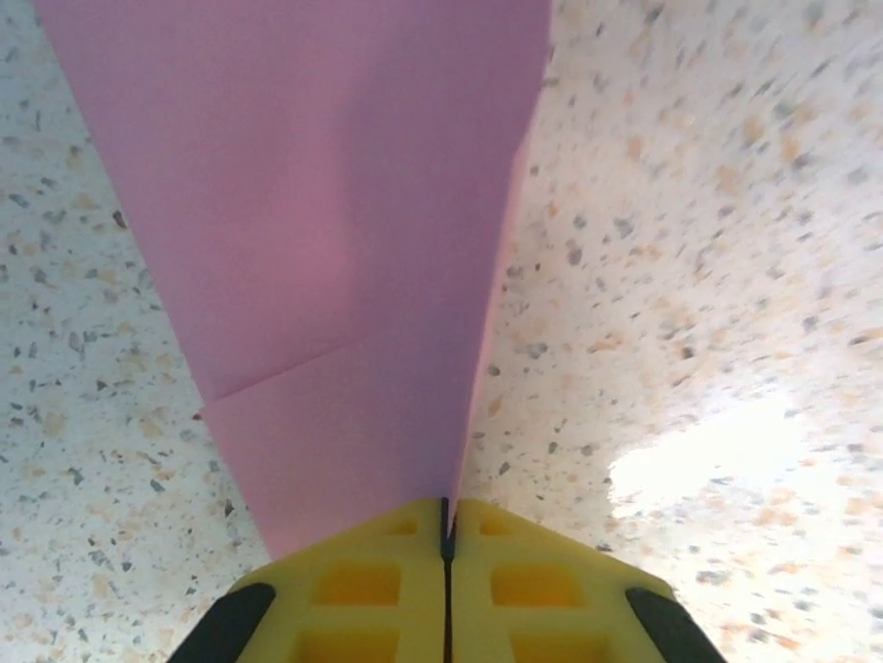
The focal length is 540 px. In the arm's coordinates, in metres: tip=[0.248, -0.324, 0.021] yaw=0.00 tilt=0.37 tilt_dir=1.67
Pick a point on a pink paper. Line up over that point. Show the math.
Pink paper: pixel (308, 155)
Where the gripper would land: (451, 501)
Offset right in the picture ≈ -0.026 m
Offset up in the picture ≈ 0.066 m
Picture right, in the arm's axes = (cos(yaw), sin(yaw)) = (cos(0.00), sin(0.00)) = (1.000, 0.000)
Picture up, in the arm's axes = (-sin(yaw), cos(yaw)) = (0.000, 1.000)
Move = offset right · picture right + offset up · picture up = -0.026 · (1.000, 0.000) + 0.066 · (0.000, 1.000) = (-0.026, 0.066) m
New position = tip + move = (0.248, -0.324) + (-0.026, 0.066) = (0.222, -0.258) m
Distance to move = √((-0.026)² + 0.066²) = 0.071 m
Lined up before moving (within 0.02 m)? 0.071 ≥ 0.02, so no
